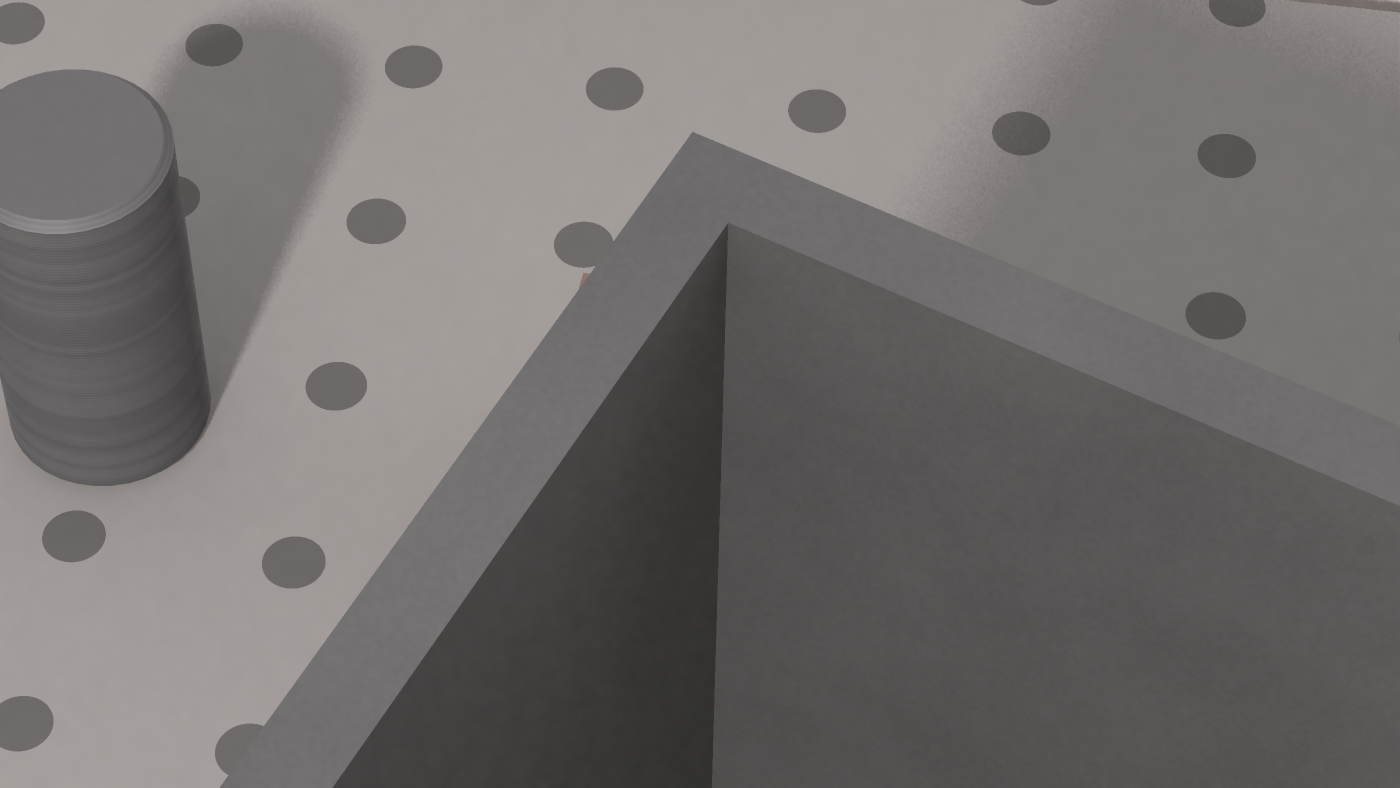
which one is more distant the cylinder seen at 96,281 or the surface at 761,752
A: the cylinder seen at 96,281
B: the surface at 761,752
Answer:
A: the cylinder seen at 96,281
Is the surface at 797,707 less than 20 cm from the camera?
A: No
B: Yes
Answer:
A: No
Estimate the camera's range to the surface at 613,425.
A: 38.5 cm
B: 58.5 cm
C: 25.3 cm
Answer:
A: 38.5 cm
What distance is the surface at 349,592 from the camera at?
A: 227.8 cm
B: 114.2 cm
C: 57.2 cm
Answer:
C: 57.2 cm
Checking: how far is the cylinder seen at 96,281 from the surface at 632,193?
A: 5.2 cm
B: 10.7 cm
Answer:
B: 10.7 cm
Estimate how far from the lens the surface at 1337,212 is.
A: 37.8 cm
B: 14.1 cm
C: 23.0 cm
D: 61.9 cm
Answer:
D: 61.9 cm
